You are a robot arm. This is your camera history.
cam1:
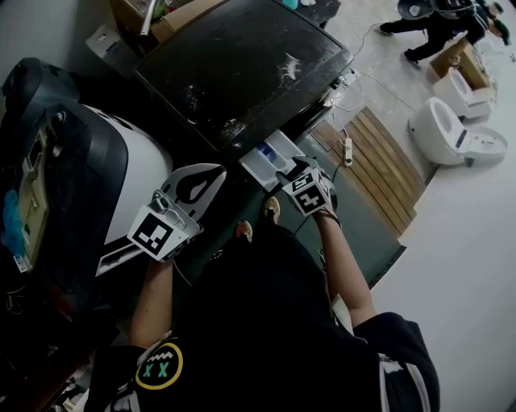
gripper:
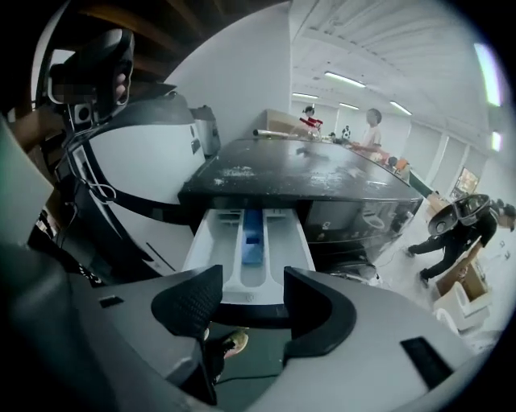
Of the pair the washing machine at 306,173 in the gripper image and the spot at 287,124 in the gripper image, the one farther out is the spot at 287,124 in the gripper image.
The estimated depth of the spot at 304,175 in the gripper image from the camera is 21.8 centimeters.
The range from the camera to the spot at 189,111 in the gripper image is 42.1 centimeters.
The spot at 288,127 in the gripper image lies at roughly 109.8 centimeters from the camera.
